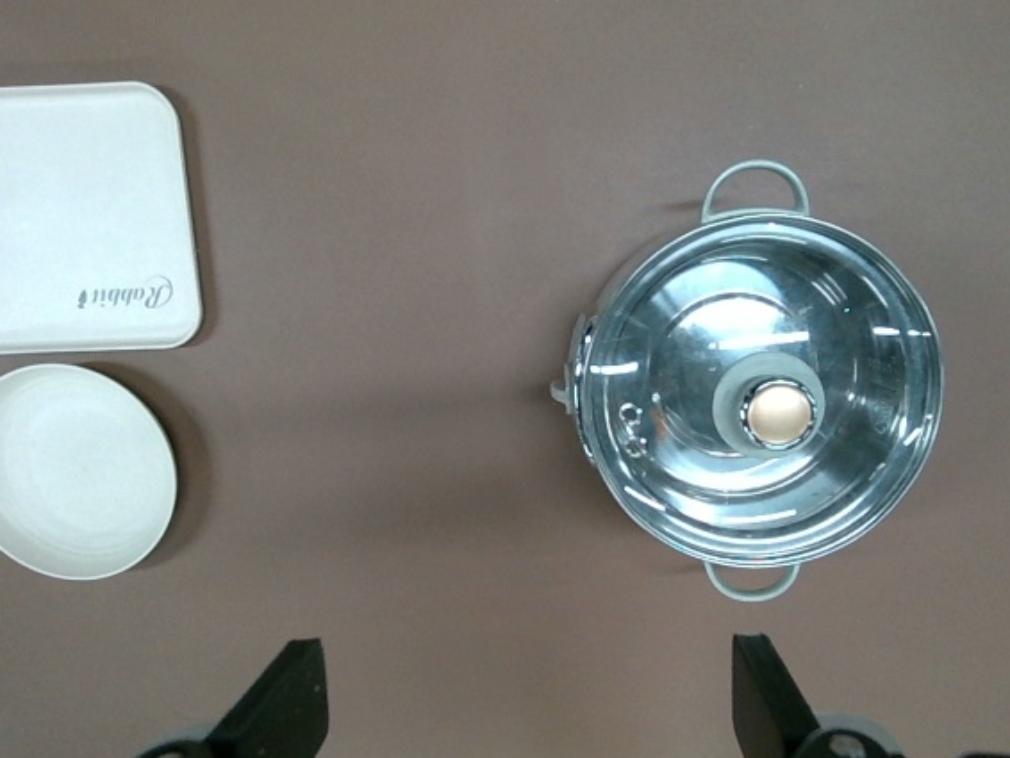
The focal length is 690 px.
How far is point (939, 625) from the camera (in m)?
0.624
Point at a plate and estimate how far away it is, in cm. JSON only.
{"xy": [90, 478], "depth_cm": 62.9}
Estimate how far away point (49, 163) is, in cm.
58.1
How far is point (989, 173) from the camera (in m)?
0.554
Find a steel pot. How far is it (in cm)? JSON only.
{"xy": [752, 389], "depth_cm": 41.9}
